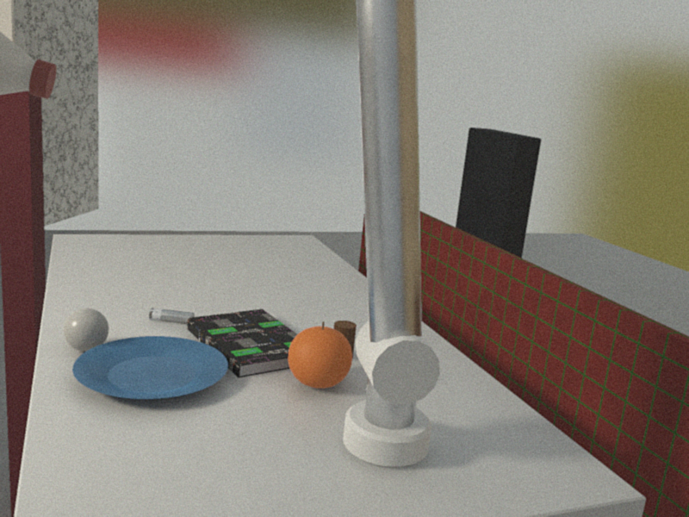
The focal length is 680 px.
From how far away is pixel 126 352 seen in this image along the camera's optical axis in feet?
2.901

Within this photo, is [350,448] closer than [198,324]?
Yes

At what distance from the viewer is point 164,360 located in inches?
34.78

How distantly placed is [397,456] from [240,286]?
606 millimetres

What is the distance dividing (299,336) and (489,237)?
5.494 ft

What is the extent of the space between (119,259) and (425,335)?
625 millimetres

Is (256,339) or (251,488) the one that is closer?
(251,488)

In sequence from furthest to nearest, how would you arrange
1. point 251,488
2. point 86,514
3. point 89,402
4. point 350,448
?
point 89,402 > point 350,448 > point 251,488 > point 86,514

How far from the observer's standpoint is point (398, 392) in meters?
0.678

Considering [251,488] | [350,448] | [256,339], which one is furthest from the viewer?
[256,339]

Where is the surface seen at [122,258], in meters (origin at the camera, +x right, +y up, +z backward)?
(-0.434, 0.001, -1.327)

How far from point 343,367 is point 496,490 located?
0.789 feet

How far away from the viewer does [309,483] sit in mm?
655

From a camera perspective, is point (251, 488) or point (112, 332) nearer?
point (251, 488)

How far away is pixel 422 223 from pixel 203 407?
29.76 inches

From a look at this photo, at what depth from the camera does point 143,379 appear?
82.6cm

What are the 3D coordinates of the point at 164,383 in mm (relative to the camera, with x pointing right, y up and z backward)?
(-219, -151, -822)

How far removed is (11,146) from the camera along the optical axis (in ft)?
5.283

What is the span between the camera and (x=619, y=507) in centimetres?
67.7

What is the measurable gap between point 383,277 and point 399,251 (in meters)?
0.030

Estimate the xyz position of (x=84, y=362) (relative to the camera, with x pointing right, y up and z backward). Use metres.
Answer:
(-0.319, -0.128, -0.834)

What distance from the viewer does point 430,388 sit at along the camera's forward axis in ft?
2.242

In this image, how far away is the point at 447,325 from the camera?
4.343 ft
